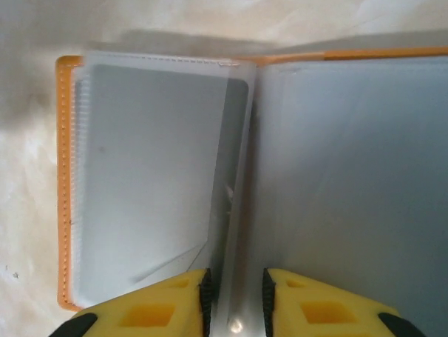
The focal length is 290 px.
Relative to the TCP, is the card holder seen at [148, 176] off to the right?
a) No
b) Yes

a)

In the approach direction, what's the distance between the fingertips and the card holder seen at [148, 176]? Measure in cm.

1.6 centimetres.

